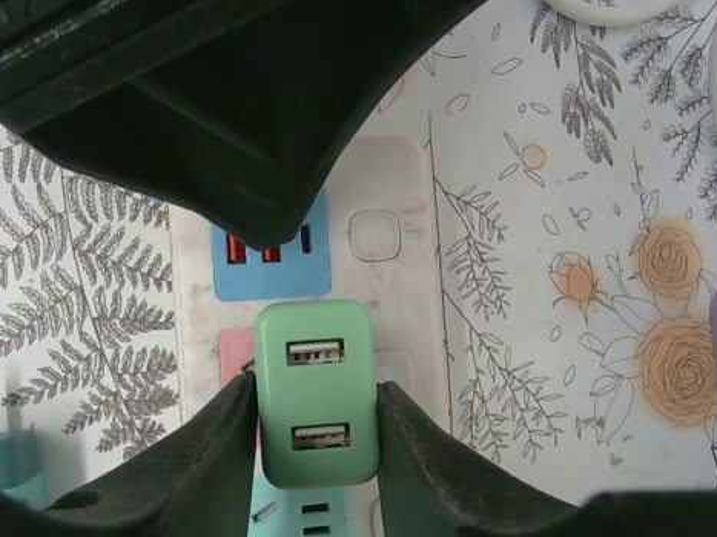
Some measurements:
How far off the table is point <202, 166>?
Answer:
Roughly 80mm
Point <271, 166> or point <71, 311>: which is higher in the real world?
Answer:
Point <271, 166>
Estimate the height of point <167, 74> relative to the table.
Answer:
Roughly 111mm
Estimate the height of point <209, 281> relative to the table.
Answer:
Roughly 30mm
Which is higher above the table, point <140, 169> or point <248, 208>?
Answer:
Point <140, 169>
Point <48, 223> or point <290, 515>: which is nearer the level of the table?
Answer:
Point <48, 223>
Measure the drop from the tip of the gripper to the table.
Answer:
Roughly 55mm
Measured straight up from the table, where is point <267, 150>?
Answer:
Roughly 85mm
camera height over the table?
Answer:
Roughly 204mm
